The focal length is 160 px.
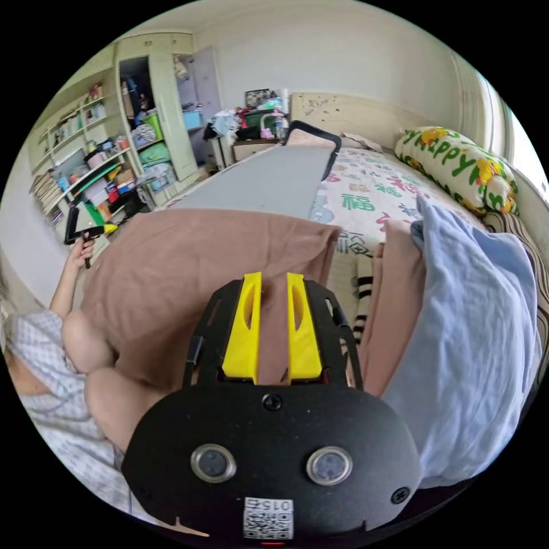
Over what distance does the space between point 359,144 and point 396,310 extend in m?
1.77

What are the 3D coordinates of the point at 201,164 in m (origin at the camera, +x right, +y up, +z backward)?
(-1.295, 1.967, -2.231)

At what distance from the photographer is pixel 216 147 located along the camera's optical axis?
1607 mm

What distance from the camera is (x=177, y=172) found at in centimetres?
175.5

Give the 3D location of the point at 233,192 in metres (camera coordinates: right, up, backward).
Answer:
(-0.131, 0.263, -0.451)

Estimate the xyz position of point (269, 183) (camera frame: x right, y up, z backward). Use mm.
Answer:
(-18, 315, -492)

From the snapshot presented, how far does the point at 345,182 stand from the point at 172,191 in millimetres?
2346

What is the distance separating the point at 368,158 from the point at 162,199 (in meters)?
2.40

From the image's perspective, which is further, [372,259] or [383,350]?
[372,259]

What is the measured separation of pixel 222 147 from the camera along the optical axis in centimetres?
158.3

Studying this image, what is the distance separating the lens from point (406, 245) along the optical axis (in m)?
0.19

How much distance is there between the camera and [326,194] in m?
0.44

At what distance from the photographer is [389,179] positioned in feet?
1.84

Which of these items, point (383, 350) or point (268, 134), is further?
point (268, 134)

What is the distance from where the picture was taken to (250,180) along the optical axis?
52.4 centimetres

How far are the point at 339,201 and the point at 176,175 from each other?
2517 mm

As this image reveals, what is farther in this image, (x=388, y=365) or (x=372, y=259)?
(x=372, y=259)

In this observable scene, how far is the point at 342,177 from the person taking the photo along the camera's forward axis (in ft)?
1.77

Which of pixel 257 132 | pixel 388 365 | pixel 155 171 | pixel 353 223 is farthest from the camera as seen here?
pixel 257 132

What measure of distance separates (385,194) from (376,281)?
0.45 meters

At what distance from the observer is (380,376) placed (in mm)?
124

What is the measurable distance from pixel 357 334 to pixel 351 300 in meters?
0.06

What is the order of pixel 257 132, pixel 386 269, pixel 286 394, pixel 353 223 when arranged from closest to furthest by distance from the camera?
pixel 286 394
pixel 386 269
pixel 353 223
pixel 257 132
